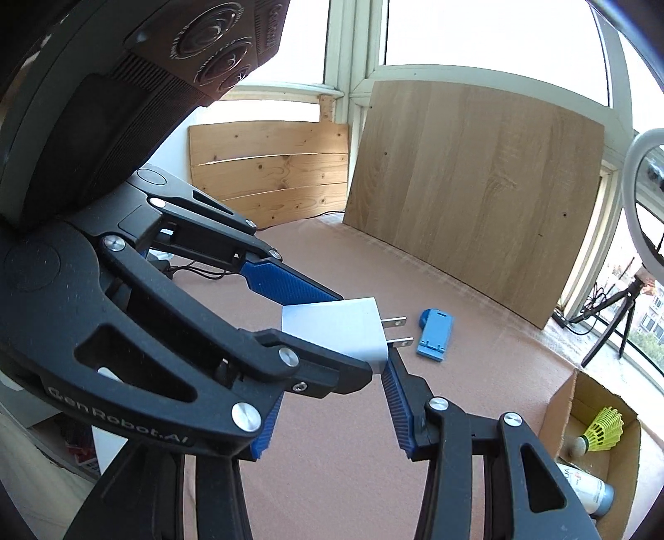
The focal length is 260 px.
Depth reading at the spot at (x=382, y=195)? Report lengths in inches.

22.7

At what distance from the camera does the spot at (x=439, y=263) appear? Report lengths in inches.

19.7

Which is closer to the camera if you compare the spot at (x=466, y=429) and the spot at (x=312, y=391)?

spot at (x=466, y=429)

In the actual world, the spot at (x=466, y=429) is how far from the spot at (x=382, y=195)? Report lengths in inches.

22.8

What's the distance from my viewpoint to the spot at (x=299, y=128)? Report lengths in inches.

22.1

Work out how far the spot at (x=334, y=219) is from the camera's viewpoint. Report lengths in inches.

27.7

